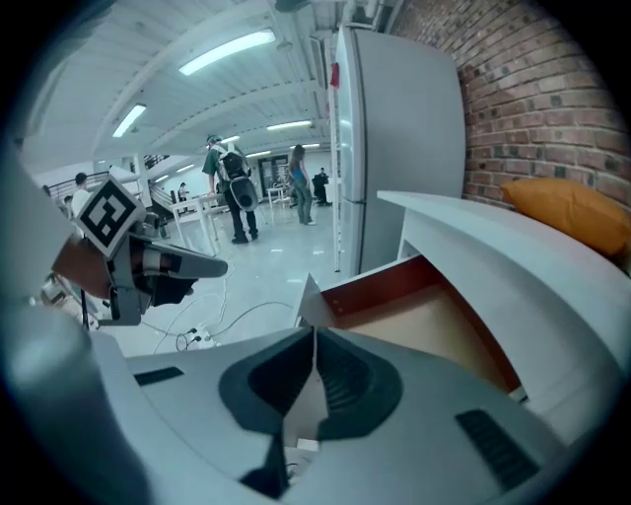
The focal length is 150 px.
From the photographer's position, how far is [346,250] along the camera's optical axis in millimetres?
816

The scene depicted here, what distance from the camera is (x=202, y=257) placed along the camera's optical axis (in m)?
0.16

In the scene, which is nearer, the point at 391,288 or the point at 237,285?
the point at 391,288

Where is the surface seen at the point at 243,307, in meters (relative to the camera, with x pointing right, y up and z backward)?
(-0.551, -0.386, -0.998)

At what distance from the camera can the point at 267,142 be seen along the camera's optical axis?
3.74 meters

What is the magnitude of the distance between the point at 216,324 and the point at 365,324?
39.21 inches

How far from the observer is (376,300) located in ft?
1.10

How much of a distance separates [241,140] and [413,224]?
551.6 cm

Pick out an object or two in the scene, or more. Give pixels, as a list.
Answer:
- orange cushion (567, 212)

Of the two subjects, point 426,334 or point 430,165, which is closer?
point 426,334

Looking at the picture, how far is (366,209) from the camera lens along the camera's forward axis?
0.58 meters

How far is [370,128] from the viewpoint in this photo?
0.44 meters

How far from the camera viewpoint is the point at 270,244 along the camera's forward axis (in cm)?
205.8

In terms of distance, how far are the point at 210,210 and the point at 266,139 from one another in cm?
337.6

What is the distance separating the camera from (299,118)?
124.38 inches

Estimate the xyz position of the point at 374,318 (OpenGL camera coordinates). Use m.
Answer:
(0.130, -0.147, -0.320)

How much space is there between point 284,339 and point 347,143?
0.73 metres

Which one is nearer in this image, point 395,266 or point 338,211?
point 395,266
